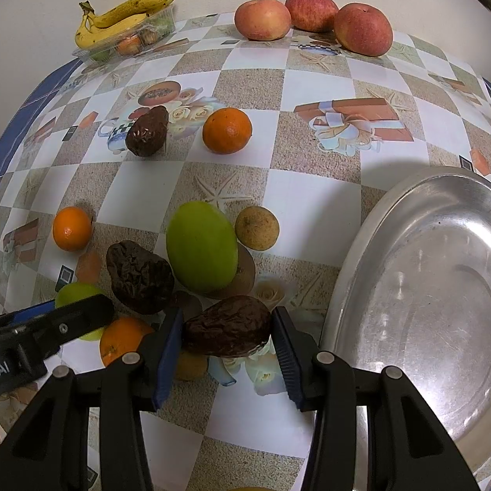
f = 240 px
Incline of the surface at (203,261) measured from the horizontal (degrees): 27°
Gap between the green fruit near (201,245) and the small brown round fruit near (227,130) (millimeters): 52 mm
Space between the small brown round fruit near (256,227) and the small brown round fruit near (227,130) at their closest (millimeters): 50 mm
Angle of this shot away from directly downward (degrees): 19°
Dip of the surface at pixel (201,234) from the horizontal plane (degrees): 15°
